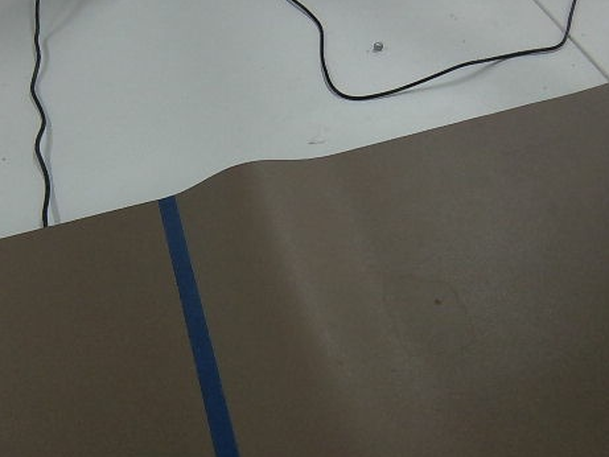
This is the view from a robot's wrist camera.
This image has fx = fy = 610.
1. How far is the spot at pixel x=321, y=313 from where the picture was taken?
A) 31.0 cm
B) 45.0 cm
A
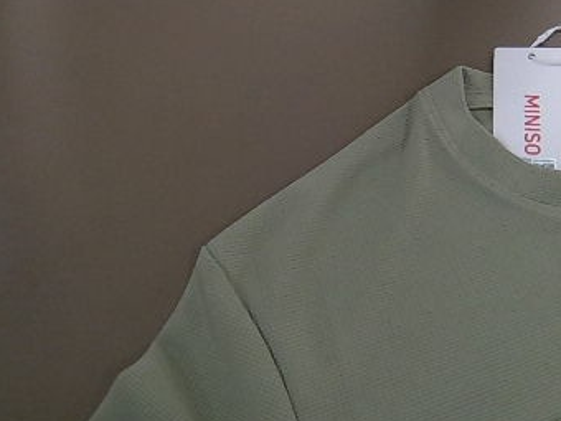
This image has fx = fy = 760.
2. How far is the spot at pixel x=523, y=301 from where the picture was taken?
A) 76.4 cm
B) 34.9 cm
B
